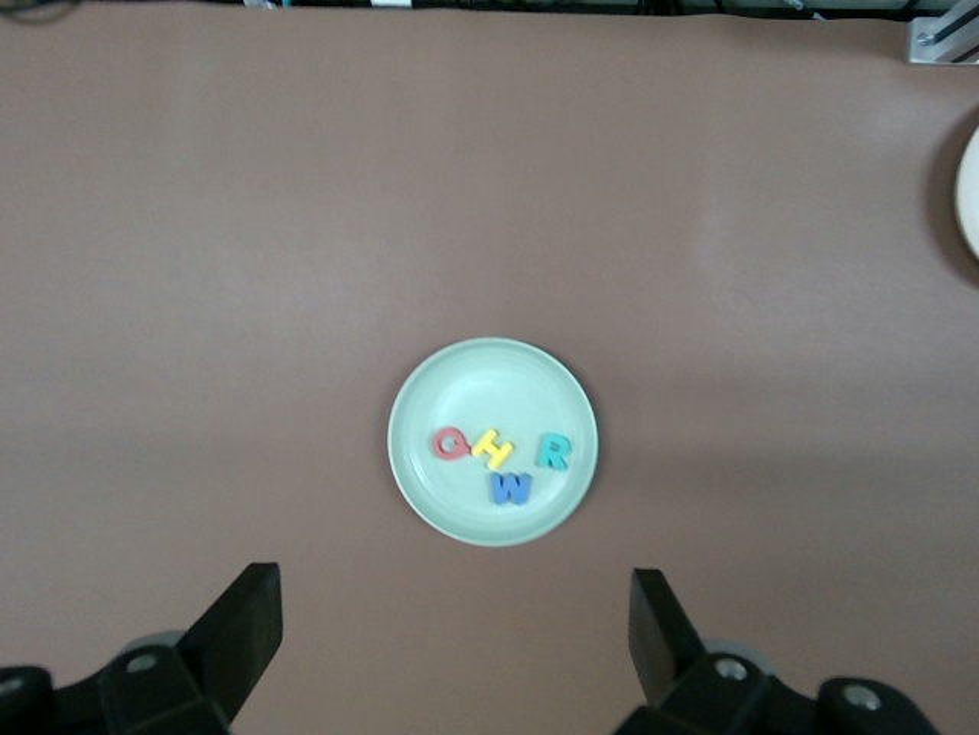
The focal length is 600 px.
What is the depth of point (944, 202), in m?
0.56
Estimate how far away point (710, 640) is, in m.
0.60
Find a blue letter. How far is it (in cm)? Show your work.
Location: (508, 486)
Endpoints: (491, 489), (530, 489)
Apparent size = 530 - 491 = 39 px
Real size ≈ 3.8 cm
Depth = focal length · real size / apparent size = 600 · 3.8 / 39 = 58.5 cm
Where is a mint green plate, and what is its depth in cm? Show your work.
Location: (478, 386)
Endpoints: (389, 442), (597, 442)
Apparent size = 597 - 389 = 208 px
Real size ≈ 19.9 cm
Depth = focal length · real size / apparent size = 600 · 19.9 / 208 = 57.4 cm
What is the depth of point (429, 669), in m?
0.61
